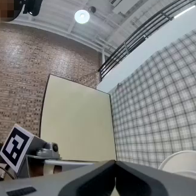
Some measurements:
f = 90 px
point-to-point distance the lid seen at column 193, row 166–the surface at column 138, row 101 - 711mm
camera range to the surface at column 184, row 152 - 261mm
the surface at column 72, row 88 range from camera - 1111mm
